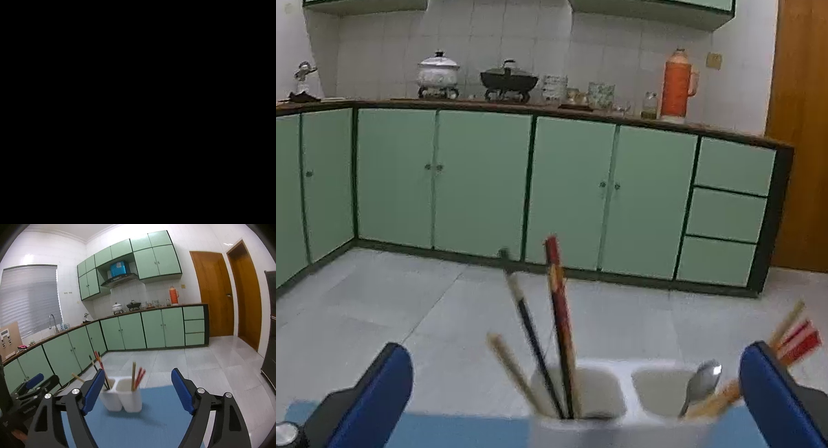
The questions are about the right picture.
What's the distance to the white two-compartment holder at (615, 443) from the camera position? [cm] 27.5 cm
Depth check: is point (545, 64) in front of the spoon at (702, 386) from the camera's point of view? No
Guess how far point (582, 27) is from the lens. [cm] 218.4 cm
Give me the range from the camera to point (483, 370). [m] 1.277 m
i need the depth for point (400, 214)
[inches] 80.7 in
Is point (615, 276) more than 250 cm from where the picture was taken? No
